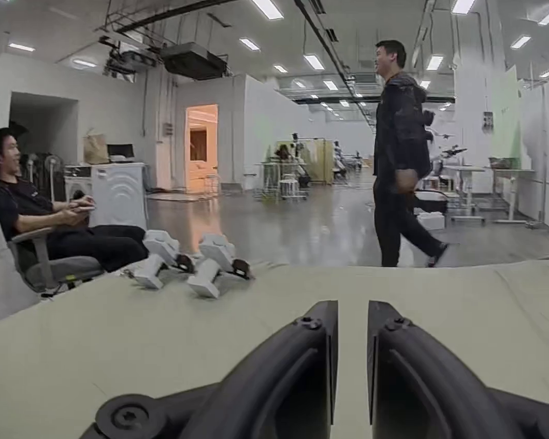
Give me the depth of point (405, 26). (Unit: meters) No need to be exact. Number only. 5.7
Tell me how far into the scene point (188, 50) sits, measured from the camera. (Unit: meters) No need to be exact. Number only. 5.7
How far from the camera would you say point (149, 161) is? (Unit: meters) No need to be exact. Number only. 7.0
